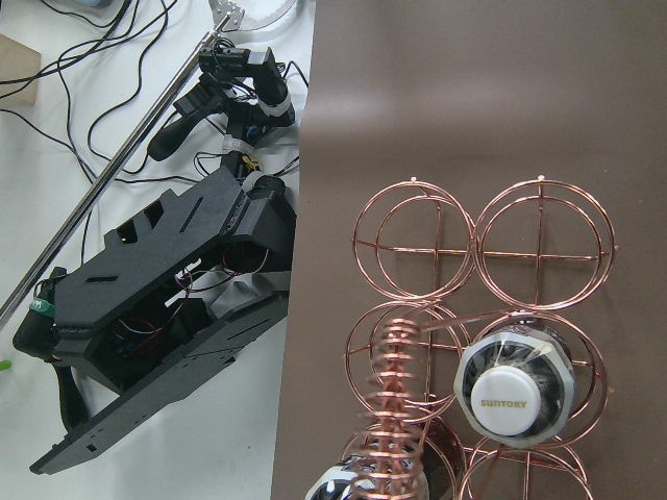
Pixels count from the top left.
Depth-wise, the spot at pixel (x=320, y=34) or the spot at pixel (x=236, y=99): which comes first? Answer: The spot at pixel (x=320, y=34).
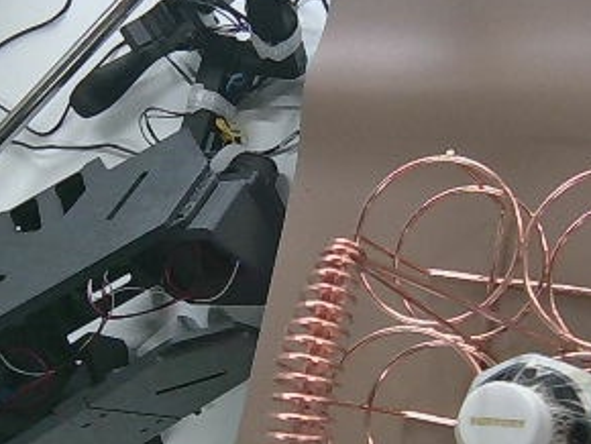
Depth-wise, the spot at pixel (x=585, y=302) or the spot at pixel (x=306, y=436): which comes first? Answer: The spot at pixel (x=306, y=436).
